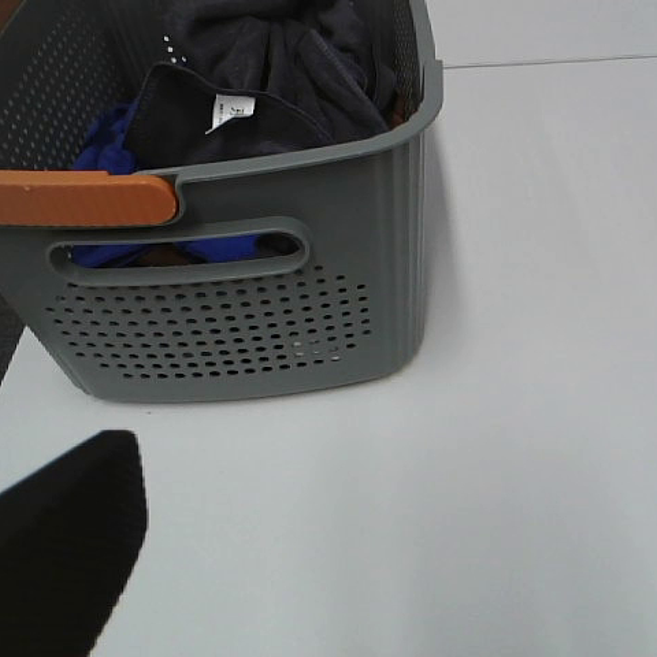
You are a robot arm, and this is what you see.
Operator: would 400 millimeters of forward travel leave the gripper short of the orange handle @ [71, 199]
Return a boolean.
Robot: False
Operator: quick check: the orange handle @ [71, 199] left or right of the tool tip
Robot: Left
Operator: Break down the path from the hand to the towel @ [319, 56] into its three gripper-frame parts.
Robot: Left by 61 millimeters; up by 61 millimeters; forward by 432 millimeters
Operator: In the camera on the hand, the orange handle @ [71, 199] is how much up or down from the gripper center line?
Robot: Up by 11 millimeters
